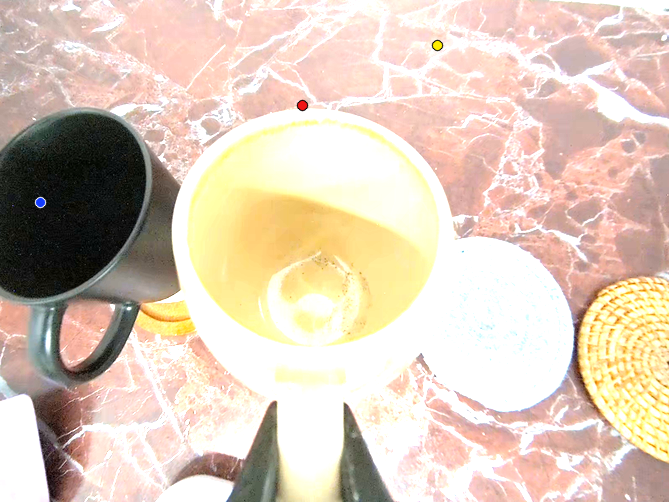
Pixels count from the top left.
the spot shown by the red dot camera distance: 25.8 cm.
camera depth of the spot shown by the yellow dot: 27.3 cm.
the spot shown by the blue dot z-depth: 13.8 cm.
